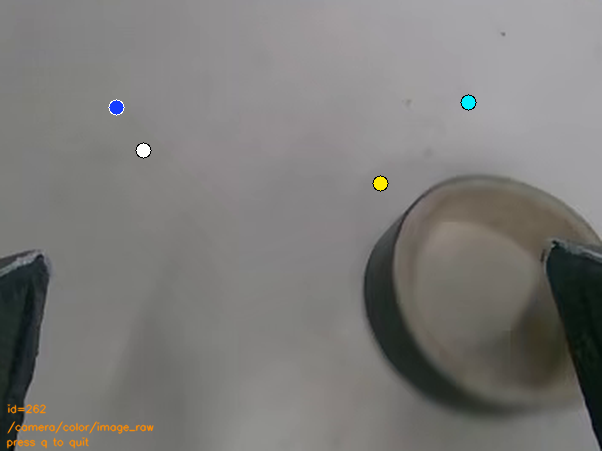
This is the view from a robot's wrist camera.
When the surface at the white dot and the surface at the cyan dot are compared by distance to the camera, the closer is the surface at the white dot.
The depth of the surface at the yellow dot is 14.5 centimetres.
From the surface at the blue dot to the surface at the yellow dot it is 5.8 centimetres.
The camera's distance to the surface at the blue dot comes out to 13.8 centimetres.
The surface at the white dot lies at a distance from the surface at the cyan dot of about 7.6 centimetres.
